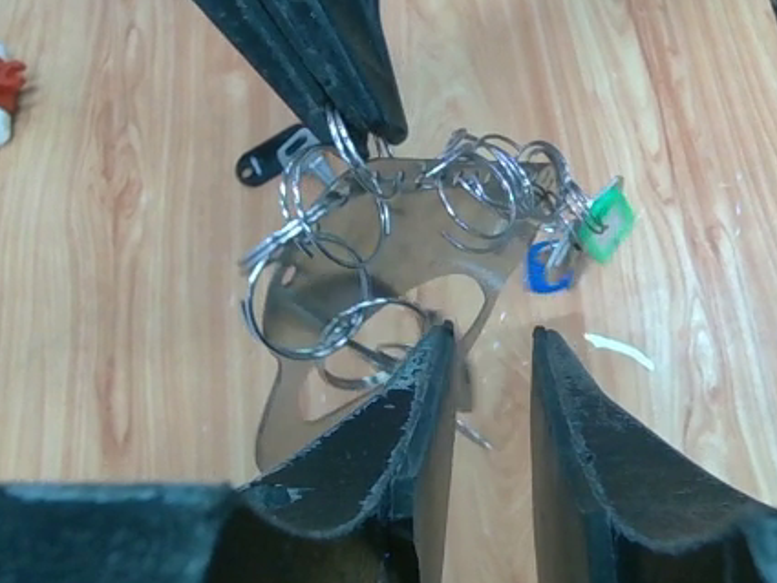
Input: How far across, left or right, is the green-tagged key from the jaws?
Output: right: 5.1 centimeters
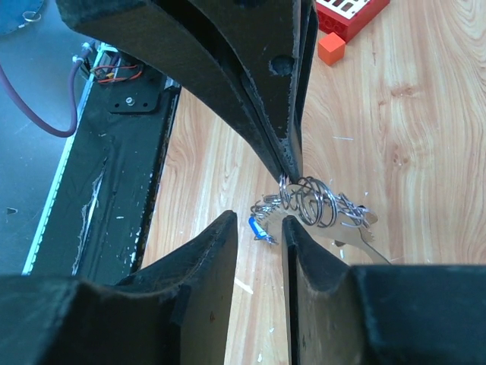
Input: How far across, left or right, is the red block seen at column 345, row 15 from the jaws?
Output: right: 9.7 centimeters
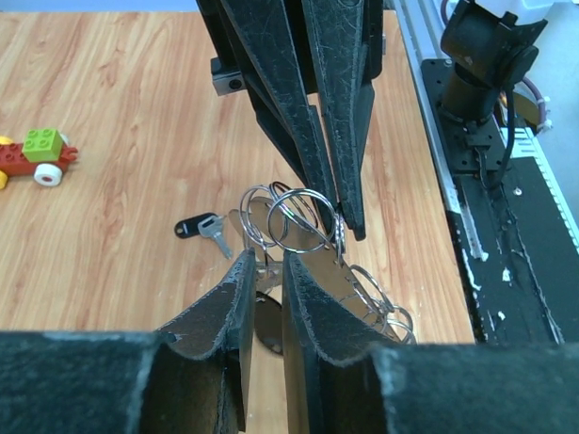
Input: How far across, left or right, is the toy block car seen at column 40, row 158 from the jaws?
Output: left: 26.0 centimeters
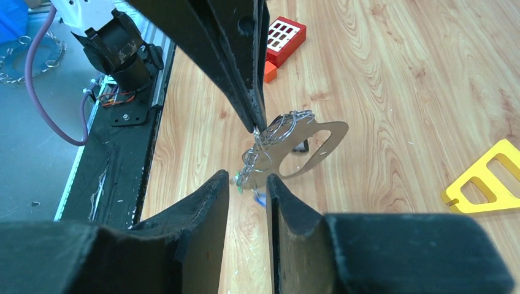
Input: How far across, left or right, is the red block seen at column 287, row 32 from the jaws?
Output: right: 6.3 centimeters
